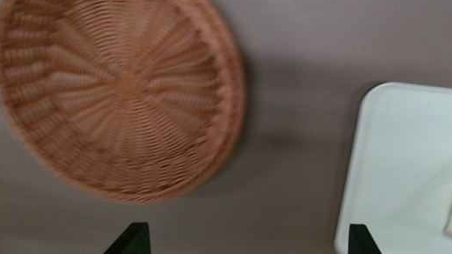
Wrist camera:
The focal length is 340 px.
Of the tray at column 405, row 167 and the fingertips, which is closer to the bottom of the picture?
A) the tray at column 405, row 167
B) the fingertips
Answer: B)
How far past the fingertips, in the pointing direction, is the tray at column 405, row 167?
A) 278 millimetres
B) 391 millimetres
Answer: A)
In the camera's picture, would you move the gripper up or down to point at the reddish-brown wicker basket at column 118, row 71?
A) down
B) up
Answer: B)
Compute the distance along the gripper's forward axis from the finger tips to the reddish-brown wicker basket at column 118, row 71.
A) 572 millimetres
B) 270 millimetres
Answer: B)
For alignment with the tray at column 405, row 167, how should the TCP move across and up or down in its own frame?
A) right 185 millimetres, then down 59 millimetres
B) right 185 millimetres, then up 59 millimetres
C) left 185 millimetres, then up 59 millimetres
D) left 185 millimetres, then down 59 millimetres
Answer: A)
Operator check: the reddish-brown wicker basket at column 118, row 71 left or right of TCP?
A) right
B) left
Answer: B)
